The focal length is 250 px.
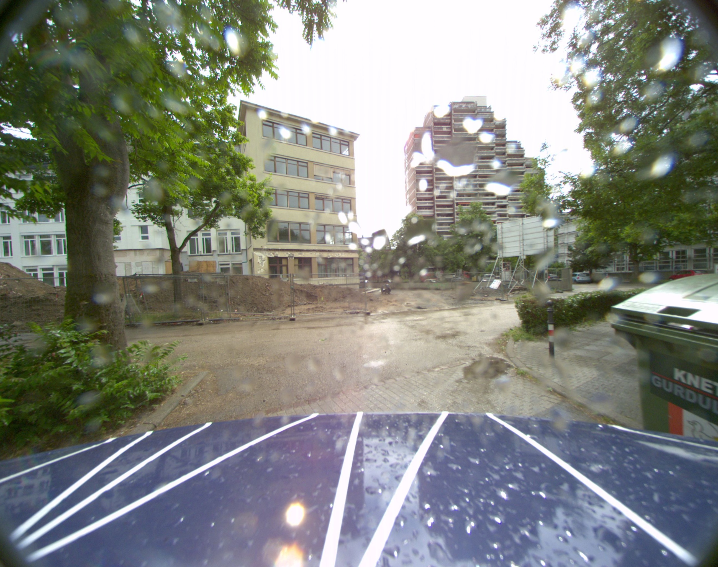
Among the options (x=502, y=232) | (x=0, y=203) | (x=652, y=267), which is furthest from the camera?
(x=652, y=267)

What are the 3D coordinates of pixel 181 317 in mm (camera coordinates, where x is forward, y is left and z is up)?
(10791, 7673, -1325)

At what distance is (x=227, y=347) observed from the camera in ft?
23.0

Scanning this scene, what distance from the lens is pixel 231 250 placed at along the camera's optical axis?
3305 cm

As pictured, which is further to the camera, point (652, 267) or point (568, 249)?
point (568, 249)

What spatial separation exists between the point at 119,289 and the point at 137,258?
17.0 meters

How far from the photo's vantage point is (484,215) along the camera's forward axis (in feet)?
110

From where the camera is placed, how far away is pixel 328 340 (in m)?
7.62

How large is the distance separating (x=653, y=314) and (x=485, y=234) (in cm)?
3517

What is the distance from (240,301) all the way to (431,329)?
11.3 m

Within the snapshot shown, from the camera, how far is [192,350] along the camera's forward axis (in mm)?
6777

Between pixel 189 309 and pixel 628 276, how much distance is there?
53786 millimetres

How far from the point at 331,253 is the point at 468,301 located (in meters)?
19.9

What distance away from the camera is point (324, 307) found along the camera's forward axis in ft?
53.5

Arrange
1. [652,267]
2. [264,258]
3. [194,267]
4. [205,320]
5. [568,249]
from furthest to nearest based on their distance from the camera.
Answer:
1. [568,249]
2. [652,267]
3. [194,267]
4. [264,258]
5. [205,320]

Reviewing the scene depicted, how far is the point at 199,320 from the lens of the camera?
10.6m

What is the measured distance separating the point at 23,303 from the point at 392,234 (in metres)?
40.9

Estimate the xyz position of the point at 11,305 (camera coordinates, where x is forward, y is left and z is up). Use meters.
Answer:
(10.49, 14.52, -0.80)

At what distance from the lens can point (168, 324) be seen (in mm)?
10181

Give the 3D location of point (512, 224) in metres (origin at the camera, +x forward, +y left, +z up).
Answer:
(24.71, -14.92, 6.07)

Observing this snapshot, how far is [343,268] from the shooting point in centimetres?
3823

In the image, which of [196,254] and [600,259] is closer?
[196,254]

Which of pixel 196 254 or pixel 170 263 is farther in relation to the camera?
pixel 196 254
